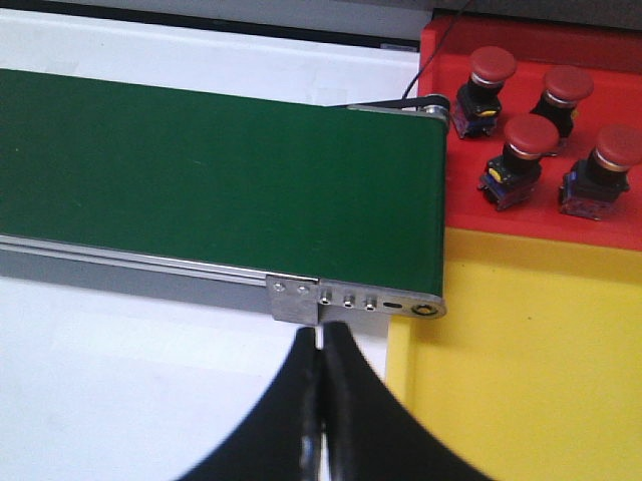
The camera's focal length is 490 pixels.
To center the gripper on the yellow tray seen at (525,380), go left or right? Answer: right
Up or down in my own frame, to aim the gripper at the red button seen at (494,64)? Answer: up
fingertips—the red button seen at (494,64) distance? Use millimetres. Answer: 353
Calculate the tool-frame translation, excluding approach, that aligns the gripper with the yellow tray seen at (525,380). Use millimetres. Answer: right 137 and down 145
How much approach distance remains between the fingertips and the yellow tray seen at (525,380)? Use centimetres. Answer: 18.4
